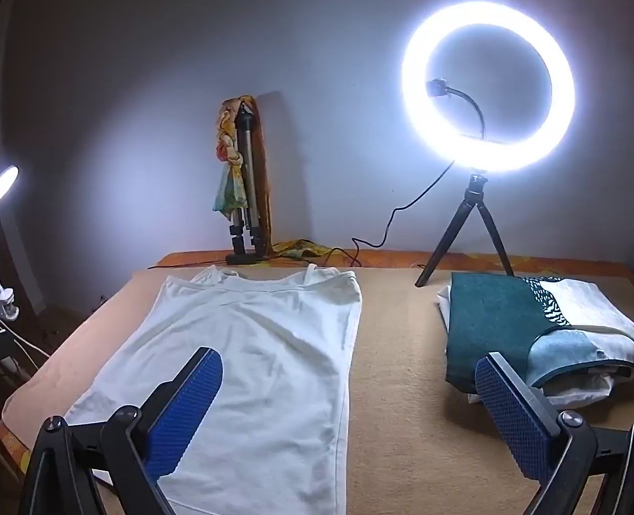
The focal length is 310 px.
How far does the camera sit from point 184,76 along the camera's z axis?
56.7cm

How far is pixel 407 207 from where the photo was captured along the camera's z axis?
0.593 metres

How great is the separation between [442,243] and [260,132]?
1.294ft

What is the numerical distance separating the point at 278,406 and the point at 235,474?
0.094 m

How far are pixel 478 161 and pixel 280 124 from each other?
15.01 inches

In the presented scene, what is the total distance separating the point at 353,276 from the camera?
462 millimetres

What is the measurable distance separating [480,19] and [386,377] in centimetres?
49.5

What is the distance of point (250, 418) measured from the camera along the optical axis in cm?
29.4

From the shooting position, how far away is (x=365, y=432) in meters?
0.269

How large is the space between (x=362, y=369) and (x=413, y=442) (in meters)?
0.117

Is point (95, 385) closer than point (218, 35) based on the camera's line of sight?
Yes

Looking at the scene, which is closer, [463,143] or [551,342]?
[551,342]

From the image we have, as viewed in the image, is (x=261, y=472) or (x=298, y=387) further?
(x=298, y=387)

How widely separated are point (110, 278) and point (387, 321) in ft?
3.229

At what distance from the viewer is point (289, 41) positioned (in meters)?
0.494

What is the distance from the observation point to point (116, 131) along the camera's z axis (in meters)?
0.667

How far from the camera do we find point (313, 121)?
56.1 centimetres

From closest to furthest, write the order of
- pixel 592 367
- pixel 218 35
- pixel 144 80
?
pixel 592 367 → pixel 218 35 → pixel 144 80

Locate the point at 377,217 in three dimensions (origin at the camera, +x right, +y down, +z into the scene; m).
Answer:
(0.122, -0.083, 0.619)

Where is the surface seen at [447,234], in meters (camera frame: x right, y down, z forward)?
(0.215, -0.039, 0.477)

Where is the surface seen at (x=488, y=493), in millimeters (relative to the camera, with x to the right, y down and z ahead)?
(145, 211, 179)

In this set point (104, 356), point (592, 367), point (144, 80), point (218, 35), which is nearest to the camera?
point (592, 367)

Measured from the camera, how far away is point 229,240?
28.66 inches
